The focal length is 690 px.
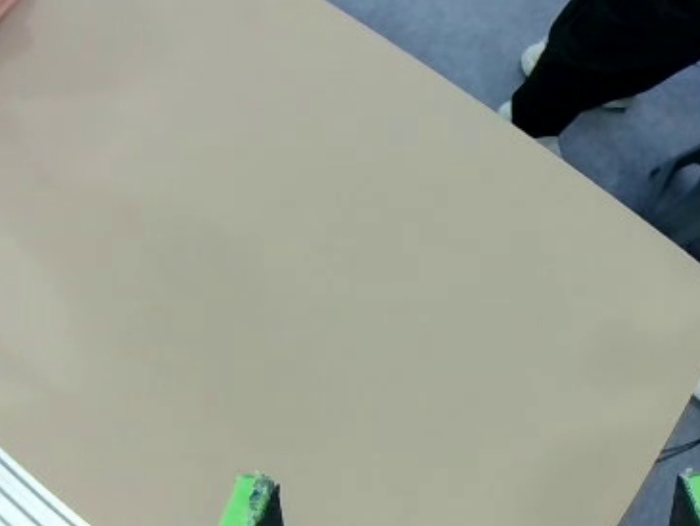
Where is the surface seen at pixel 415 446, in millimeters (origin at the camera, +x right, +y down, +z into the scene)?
(61, 177, 654)

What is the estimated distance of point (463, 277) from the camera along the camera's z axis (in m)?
0.69

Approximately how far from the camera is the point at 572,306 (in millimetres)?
690

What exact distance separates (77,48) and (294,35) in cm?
25.7

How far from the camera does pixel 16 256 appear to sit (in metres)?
0.69

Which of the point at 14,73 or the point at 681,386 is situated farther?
the point at 14,73

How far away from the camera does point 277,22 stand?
75.9 centimetres

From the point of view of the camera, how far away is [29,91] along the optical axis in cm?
73.5

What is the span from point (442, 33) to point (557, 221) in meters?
1.18

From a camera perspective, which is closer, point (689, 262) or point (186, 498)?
point (186, 498)

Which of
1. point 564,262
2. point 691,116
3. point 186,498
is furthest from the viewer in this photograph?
point 691,116

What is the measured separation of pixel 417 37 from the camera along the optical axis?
1.75m

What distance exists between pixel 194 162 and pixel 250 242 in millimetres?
108

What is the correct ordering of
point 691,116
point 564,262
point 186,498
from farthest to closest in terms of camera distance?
point 691,116 > point 564,262 > point 186,498

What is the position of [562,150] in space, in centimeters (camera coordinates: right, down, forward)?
(53.2, -29.0, 168.1)

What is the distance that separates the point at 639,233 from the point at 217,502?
20.63 inches

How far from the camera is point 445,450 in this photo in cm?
65.3

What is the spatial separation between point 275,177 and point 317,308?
143mm

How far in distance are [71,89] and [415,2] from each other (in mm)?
1247

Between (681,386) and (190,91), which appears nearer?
(681,386)

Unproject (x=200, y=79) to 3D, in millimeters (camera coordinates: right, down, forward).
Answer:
(-168, -202, 739)

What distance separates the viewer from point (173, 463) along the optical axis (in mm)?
644

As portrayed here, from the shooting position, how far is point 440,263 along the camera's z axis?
696 mm
